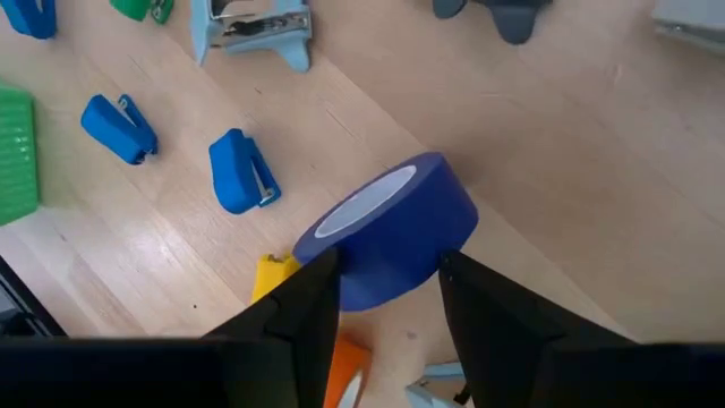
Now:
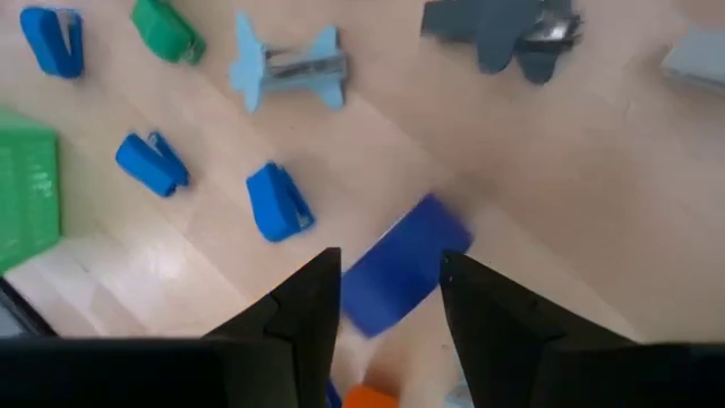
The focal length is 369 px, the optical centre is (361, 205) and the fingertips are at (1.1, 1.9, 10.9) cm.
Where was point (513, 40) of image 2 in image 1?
out of view
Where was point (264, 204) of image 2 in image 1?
[225, 173]
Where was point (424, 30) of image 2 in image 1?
out of view
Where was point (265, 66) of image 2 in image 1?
[211, 13]
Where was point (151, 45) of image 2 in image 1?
[114, 2]
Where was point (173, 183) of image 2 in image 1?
[141, 150]
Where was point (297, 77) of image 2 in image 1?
[260, 35]
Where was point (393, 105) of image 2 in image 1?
[362, 70]
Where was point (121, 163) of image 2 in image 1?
[86, 126]
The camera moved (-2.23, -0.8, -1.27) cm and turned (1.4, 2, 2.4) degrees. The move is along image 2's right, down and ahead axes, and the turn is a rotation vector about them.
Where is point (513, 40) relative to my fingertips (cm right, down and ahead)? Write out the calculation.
In image 1: out of view, so can't triangulate
Depth by eye ≈ 10.6 cm
Right of the camera = (x - centre x) · depth / focal length = (513 - 361) · 10.6 / 369 = 4.4 cm
Down from the camera = (y - centre y) · depth / focal length = (40 - 205) · 10.6 / 369 = -4.7 cm
From the fingertips = (right, down, depth) - fingertips = (4.4, -4.7, 10.6) - (1.1, 1.9, 10.9) = (3.3, -6.6, -0.3) cm
Between the fingers? no
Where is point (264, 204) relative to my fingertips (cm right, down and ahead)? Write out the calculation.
In image 1: (225, 173)
Lens distortion: small
With the camera's turn undone = (225, 173) rotated by (-1.4, -2, -2.4) degrees = (209, 188)
Parallax in x = 209 - 264 = -55 px
Pixels from centre = 209 - 361 = -152 px
Depth = (focal length · move right - pixels from centre · move ahead) / parallax = (369 · (-2.23) - (-152) · (-1.27)) / (-55) = (-822.87 - 193.04) / (-55) = -1015.91 / (-55) = 18.5 cm
Right of the camera = (x - centre x) · depth / focal length = (264 - 361) · 18.5 / 369 = -4.9 cm
Down from the camera = (y - centre y) · depth / focal length = (204 - 205) · 18.5 / 369 = -0.1 cm
From the fingertips = (right, down, depth) - fingertips = (-4.9, -0.1, 18.5) - (1.1, 1.9, 10.9) = (-6.0, -2.0, 7.6) cm
Between the fingers? no
